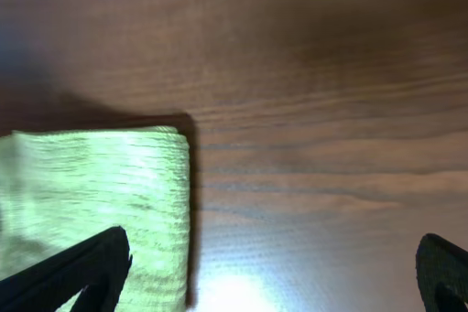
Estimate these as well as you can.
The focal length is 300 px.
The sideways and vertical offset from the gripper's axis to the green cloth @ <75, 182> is 14 cm left and 4 cm down.
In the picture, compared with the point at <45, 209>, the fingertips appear lower.
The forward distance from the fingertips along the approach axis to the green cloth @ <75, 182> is 11 cm.
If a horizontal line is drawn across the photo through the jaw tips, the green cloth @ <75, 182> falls above it.
